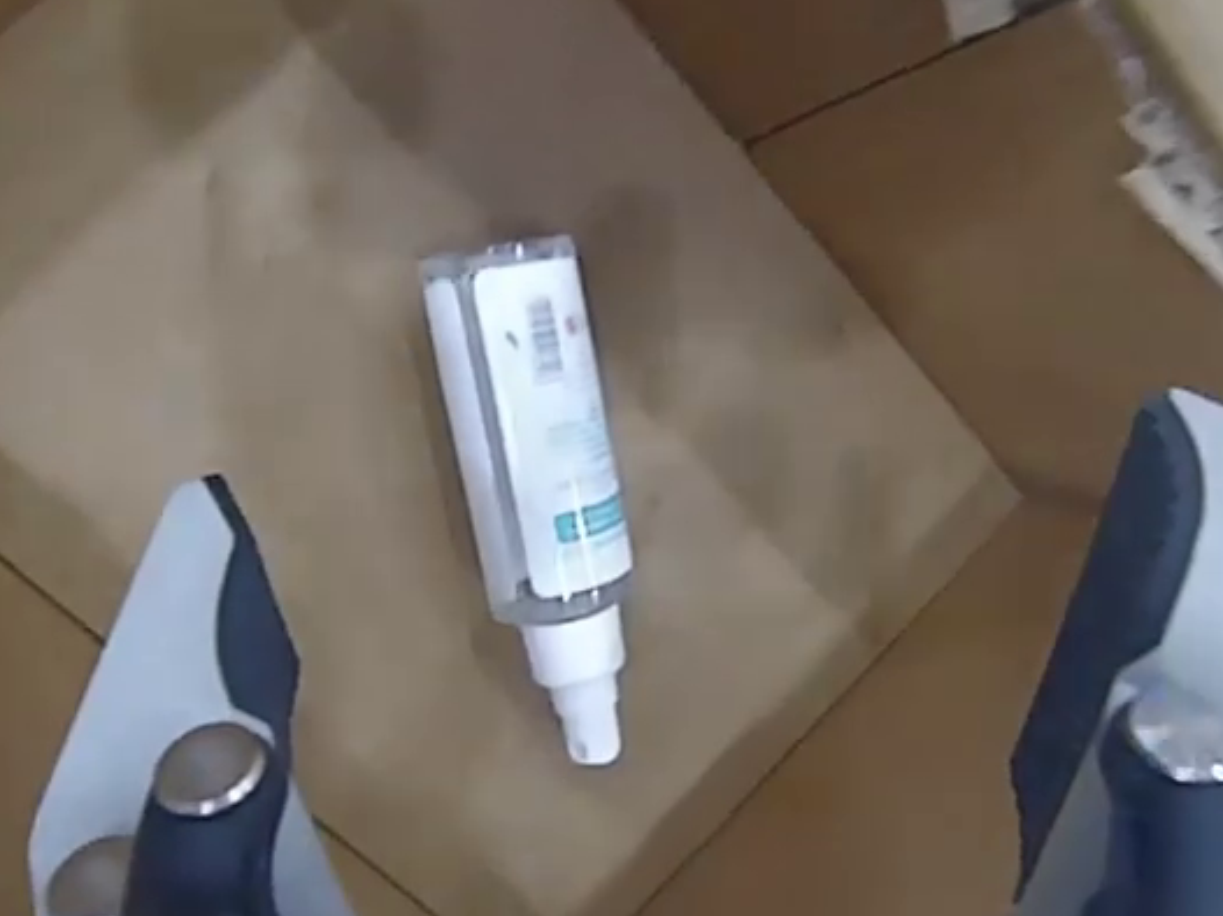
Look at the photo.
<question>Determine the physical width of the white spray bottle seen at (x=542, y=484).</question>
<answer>About 3.9 centimeters</answer>
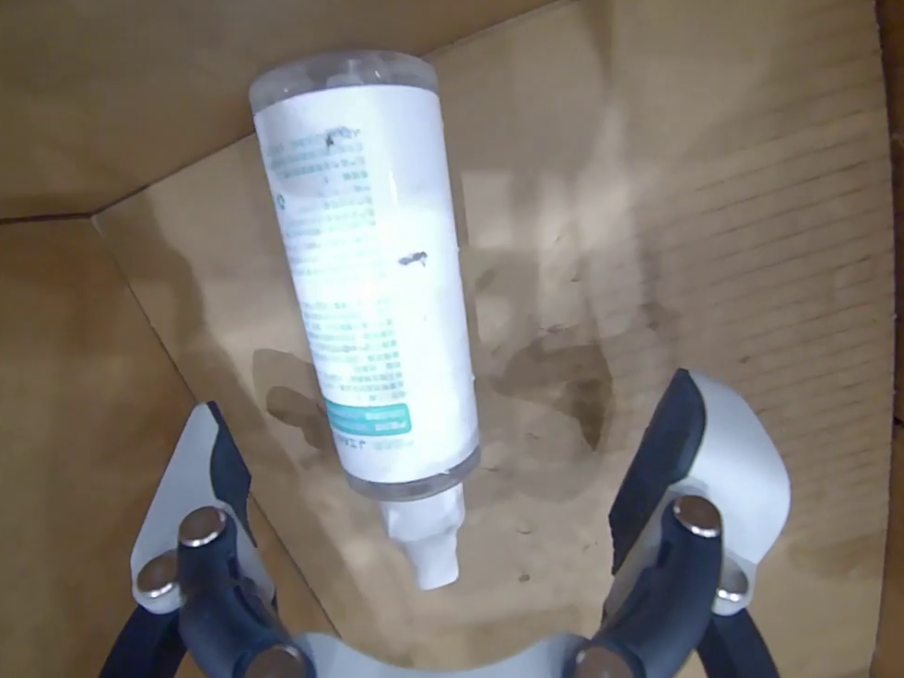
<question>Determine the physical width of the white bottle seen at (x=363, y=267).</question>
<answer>About 4.0 centimeters</answer>
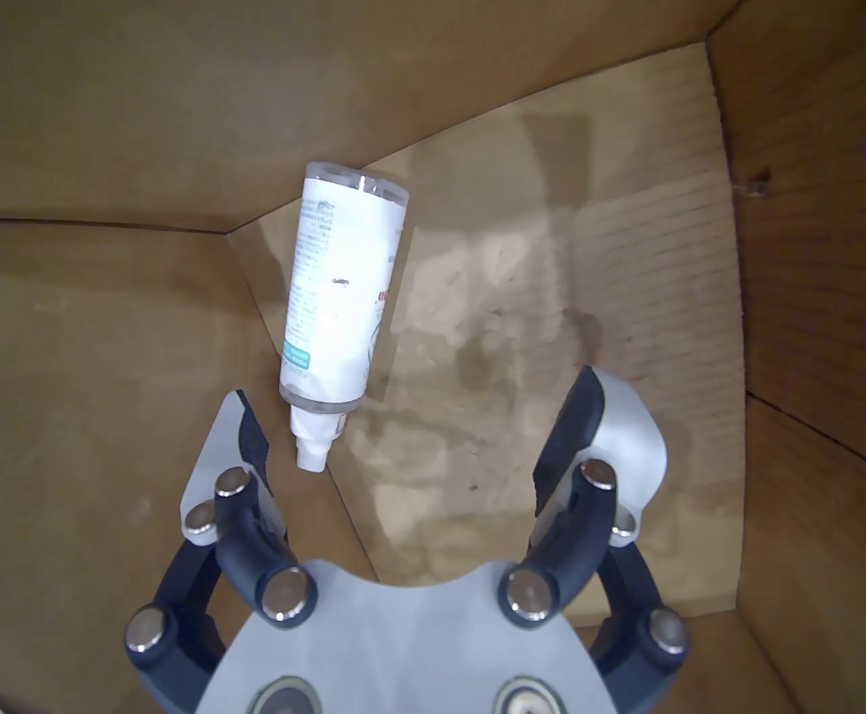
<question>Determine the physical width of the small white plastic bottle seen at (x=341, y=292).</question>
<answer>About 4.1 centimeters</answer>
